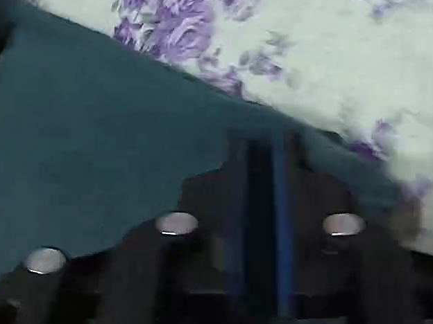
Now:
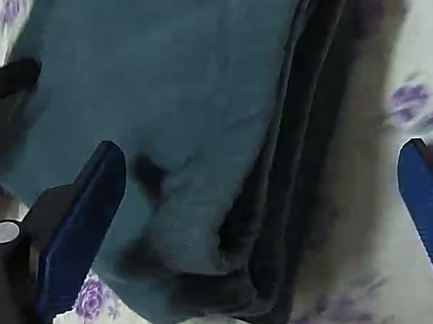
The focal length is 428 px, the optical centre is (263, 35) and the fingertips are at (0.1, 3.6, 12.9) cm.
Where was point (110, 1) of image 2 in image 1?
[59, 86]
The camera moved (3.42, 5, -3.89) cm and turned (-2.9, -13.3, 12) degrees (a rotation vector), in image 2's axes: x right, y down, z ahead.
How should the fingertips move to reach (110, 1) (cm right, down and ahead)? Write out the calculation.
In image 1: (59, 86)
Lens distortion: too large to triangulate
Depth by eye: about 20.8 cm
Right of the camera: about -7.8 cm
Down from the camera: about -1.7 cm
From the fingertips = (right, down, depth) - fingertips = (-7.8, -1.7, 20.8) - (0.1, 3.6, 12.9) = (-7.9, -5.3, 7.9) cm
Between the fingers? no
